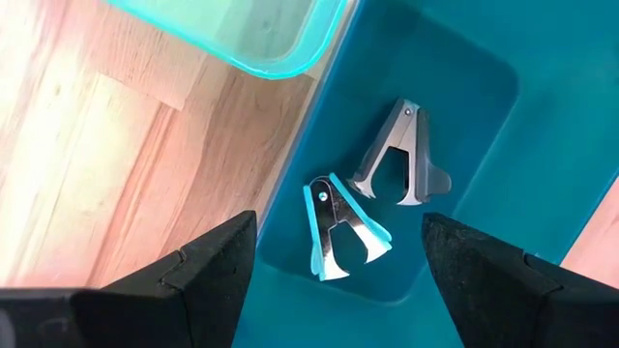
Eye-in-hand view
Prompt: what in-plane offset gets the end effector aligned with the teal bin at (504, 63) in the wrist cam view
Reply in plain English.
Response: 0.100 m to the right and 0.056 m up in the tool frame.

Prompt: Is the separation between the silver stapler remover at (402, 134) and the tool tip below 0.033 m? Answer yes or no.
Response: no

Prompt: Along the tool's pointing axis, how far past the tip is the teal bin at (504, 63)? Reply in plain English.
Response: Around 0.093 m to go.

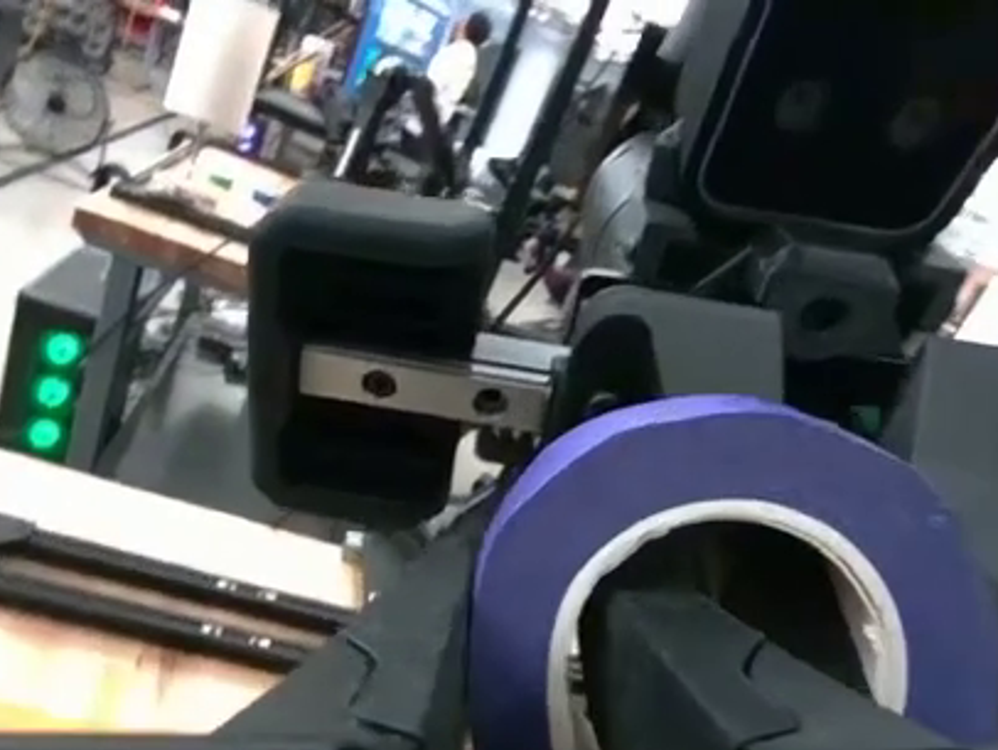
Prompt: what in-plane offset gets the end effector aligned with the purple tape roll in the wrist cam view
Reply in plain English.
Response: 0.015 m to the right and 0.024 m up in the tool frame.

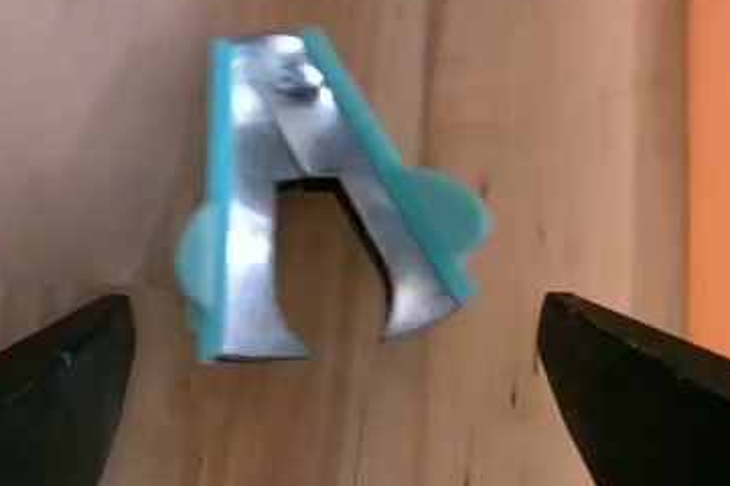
Prompt: what in-plane offset gets the end effector aligned with the teal staple remover in the wrist cam view
Reply in plain English.
Response: 0.008 m to the left and 0.029 m up in the tool frame.

